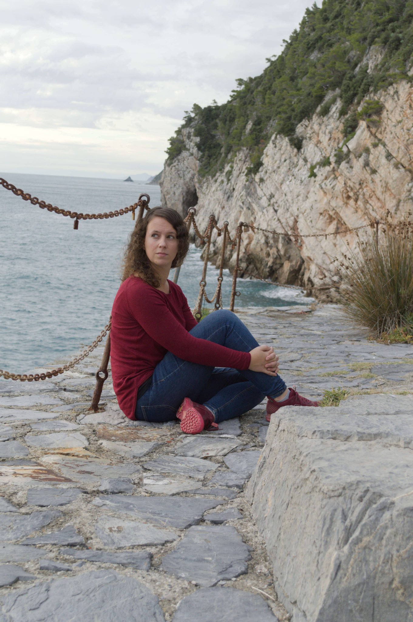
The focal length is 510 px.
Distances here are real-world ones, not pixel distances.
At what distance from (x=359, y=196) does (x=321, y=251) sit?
9.28 feet

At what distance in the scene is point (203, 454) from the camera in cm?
281

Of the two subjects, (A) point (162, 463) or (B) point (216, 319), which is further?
(B) point (216, 319)

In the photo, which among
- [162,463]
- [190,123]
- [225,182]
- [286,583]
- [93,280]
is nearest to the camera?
[286,583]

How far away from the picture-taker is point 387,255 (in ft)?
21.5

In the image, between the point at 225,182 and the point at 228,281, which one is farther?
the point at 225,182

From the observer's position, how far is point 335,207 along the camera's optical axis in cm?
1994

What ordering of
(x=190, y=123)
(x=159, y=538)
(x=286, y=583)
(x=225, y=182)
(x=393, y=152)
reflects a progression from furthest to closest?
1. (x=190, y=123)
2. (x=225, y=182)
3. (x=393, y=152)
4. (x=159, y=538)
5. (x=286, y=583)

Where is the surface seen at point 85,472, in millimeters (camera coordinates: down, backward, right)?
(769, -2443, -576)

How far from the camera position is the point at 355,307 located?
7.32 m

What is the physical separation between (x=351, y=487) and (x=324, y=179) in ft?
67.4

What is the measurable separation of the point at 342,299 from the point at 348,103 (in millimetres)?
14729

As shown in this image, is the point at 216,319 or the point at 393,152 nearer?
the point at 216,319

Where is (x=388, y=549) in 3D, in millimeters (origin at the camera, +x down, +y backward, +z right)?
(584, -1257, 446)

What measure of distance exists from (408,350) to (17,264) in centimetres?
2730

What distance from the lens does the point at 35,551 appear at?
167 centimetres

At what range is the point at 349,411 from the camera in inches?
82.0

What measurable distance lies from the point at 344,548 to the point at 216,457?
1537mm

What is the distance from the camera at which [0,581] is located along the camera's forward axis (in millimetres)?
1469

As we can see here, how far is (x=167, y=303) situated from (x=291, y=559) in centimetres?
204

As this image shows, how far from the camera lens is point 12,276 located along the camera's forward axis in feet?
83.9

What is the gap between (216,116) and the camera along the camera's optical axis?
4675 centimetres

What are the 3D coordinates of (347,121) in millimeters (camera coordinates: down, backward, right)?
(-7043, -19141, 5272)
